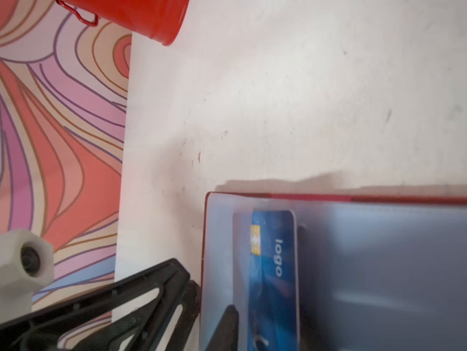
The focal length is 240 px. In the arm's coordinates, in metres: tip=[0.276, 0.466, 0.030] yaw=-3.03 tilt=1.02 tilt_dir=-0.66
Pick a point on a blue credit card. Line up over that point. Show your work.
Blue credit card: at (276, 249)
Spot straight below the gripper: (265, 318)
Gap right in the picture ≈ 0.013 m
Gap up in the picture ≈ 0.026 m
Picture right, in the arm's axes = (cos(yaw), sin(yaw)) = (cos(-3.03), sin(-3.03)) = (-0.994, -0.111)
Picture up, in the arm's axes = (-sin(yaw), cos(yaw)) = (0.111, -0.994)
Move = gap right × picture right + gap up × picture up = 0.013 × (-0.994, -0.111) + 0.026 × (0.111, -0.994) = (-0.010, -0.027) m
Target = tip + move = (0.276, 0.466) + (-0.010, -0.027) = (0.266, 0.439) m
Distance to move = √((-0.010)² + (-0.027)²) = 0.029 m
Lined up already (within 0.02 m)? 0.029 ≥ 0.02, so no
